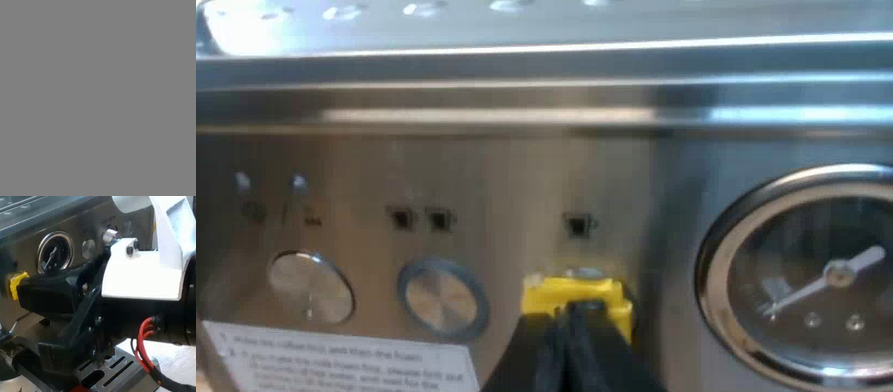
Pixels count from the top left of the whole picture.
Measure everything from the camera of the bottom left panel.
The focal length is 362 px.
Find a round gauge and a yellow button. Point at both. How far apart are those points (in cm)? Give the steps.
Round gauge: at (54, 252), depth: about 33.0 cm
Yellow button: at (17, 282), depth: about 30.3 cm
Offset in the image plane: about 4.3 cm
Depth offset = 33.0 - 30.3 = 2.7 cm
Straight-line distance = sqrt(offset in the image plane^2 + depth offset^2) = sqrt(4.3^2 + 2.7^2) = 5.1 cm
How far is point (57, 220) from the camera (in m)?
0.319
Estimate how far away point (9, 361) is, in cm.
35.6
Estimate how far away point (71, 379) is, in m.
0.322
